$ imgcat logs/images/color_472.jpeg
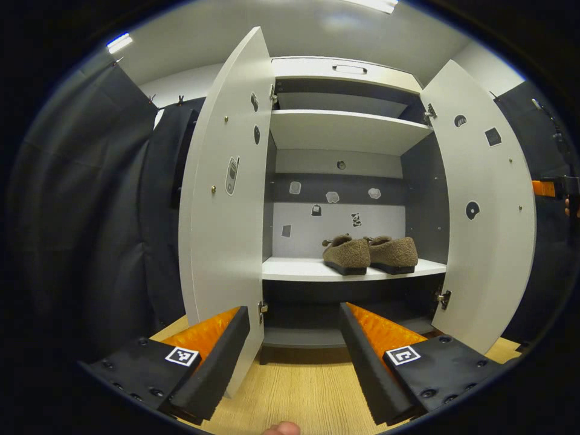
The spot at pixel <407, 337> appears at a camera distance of eight centimetres.
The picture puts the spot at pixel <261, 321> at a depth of forty-three centimetres.
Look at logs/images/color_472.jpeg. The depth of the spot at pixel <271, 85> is forty-five centimetres.
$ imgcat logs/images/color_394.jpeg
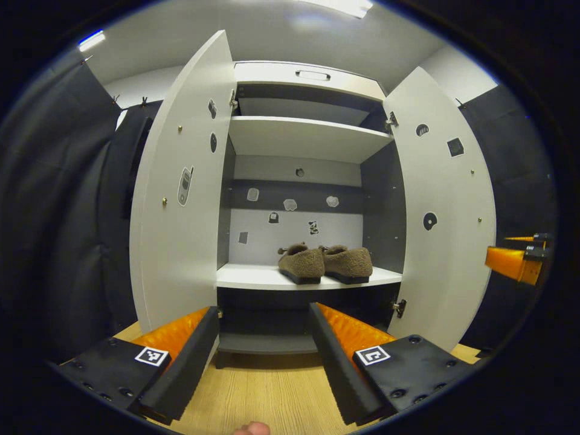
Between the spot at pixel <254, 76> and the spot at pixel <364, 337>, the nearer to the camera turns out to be the spot at pixel <364, 337>.
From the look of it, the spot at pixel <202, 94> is twenty-five centimetres from the camera.
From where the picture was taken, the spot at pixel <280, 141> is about sixty-five centimetres away.
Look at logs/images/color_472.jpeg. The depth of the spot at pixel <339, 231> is seventy-seven centimetres.
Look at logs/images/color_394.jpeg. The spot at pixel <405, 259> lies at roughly fifty centimetres from the camera.
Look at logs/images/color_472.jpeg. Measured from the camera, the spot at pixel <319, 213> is seventy-seven centimetres away.
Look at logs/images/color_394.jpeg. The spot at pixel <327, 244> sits eighty-one centimetres from the camera.
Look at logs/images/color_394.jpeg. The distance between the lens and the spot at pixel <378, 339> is nine centimetres.
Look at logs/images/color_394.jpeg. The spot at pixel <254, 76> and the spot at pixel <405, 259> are eighty-three centimetres apart.
